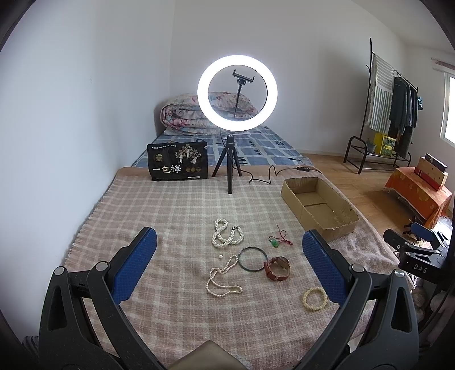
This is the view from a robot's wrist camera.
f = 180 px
**If the brown watch seen at column 281, row 261 were laid flat and centered on top of the black snack bag seen at column 171, row 161, would it overhang the edges?**
No.

**Answer false or true: the black snack bag seen at column 171, row 161 would be the longer one if set beside the brown watch seen at column 281, row 261.**
True.

**Suppose the gripper picks items starting from the bottom of the frame and working up. Which of the brown watch seen at column 281, row 261 or the tripod seen at column 229, row 149 does it pick first?**
The brown watch.

